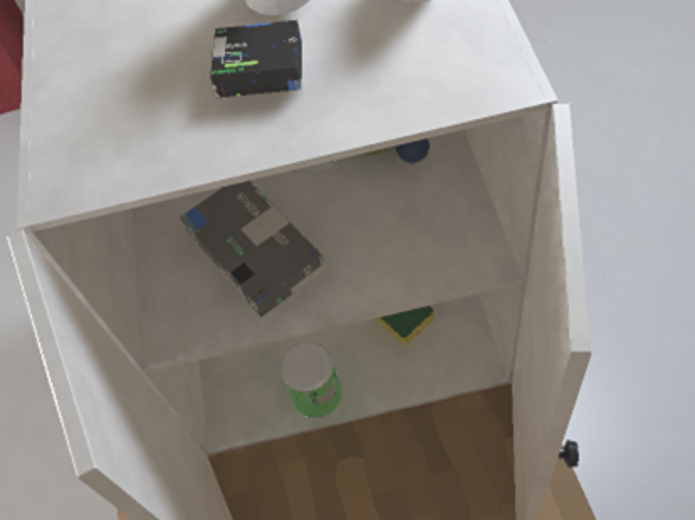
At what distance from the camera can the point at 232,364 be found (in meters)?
1.245

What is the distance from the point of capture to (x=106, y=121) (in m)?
0.718

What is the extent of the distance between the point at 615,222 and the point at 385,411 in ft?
3.582

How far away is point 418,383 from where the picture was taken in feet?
3.926

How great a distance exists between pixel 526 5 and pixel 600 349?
115.0 centimetres

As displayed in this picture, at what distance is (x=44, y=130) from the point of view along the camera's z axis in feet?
2.366

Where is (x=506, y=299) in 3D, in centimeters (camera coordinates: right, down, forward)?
(20.5, 5.1, 105.4)

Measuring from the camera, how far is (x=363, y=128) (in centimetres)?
68.0

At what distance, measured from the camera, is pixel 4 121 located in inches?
96.69

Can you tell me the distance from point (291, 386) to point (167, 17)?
0.529m

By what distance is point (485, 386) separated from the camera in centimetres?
118.3

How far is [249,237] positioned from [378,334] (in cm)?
35.9

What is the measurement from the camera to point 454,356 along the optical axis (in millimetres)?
1212

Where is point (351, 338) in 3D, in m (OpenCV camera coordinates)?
(0.006, 0.119, 1.246)

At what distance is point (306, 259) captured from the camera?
933 mm

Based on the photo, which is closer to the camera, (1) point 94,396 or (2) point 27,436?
(1) point 94,396

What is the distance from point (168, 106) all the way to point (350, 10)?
195 mm

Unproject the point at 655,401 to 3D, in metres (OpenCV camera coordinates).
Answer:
(0.668, 0.307, 1.789)

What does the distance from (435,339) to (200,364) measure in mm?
363
